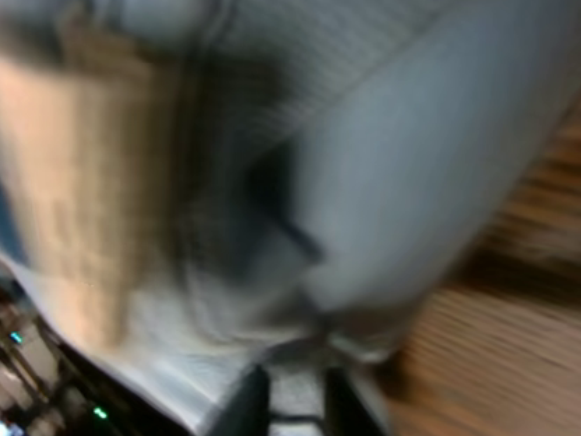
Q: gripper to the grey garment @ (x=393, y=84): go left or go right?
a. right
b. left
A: a
